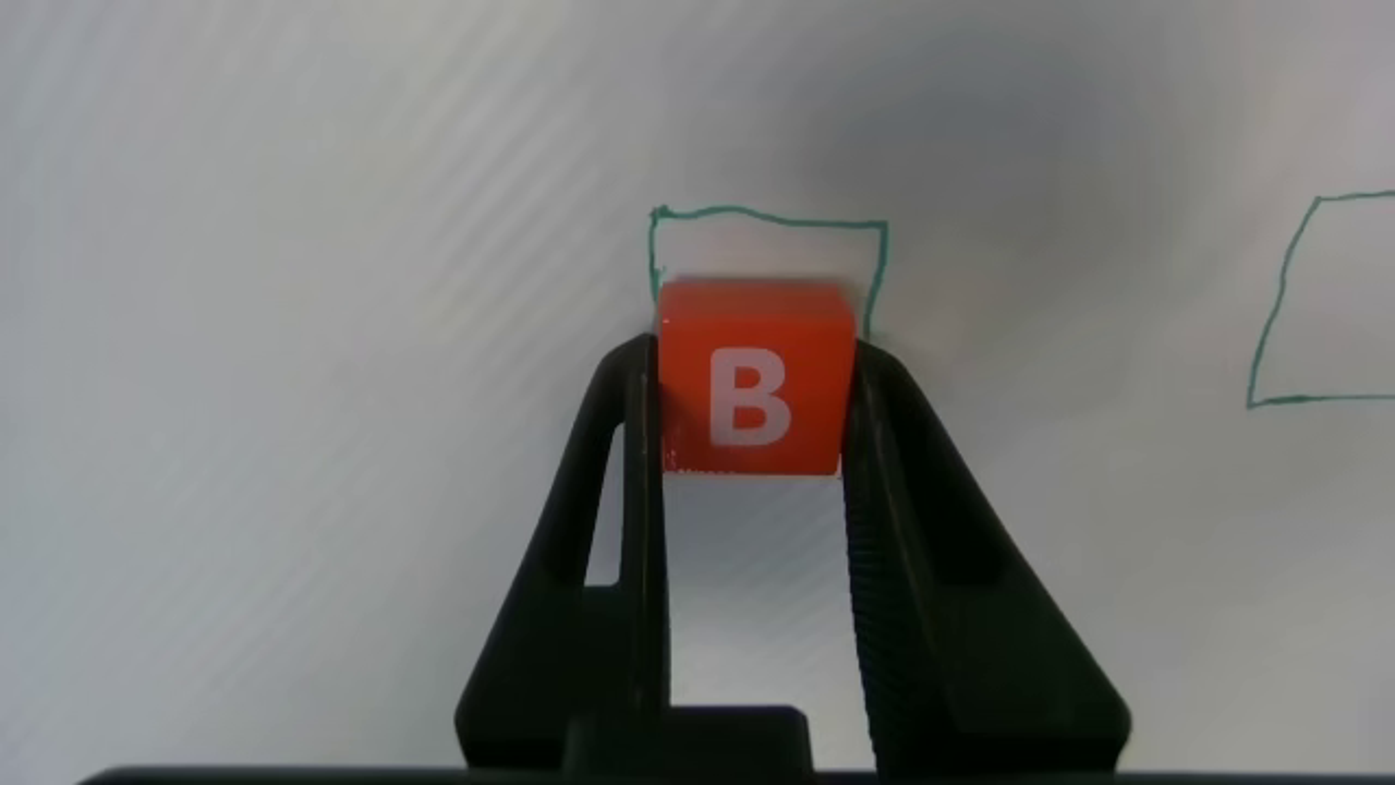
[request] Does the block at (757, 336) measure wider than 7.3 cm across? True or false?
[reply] False
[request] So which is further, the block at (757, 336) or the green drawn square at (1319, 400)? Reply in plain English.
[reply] the green drawn square
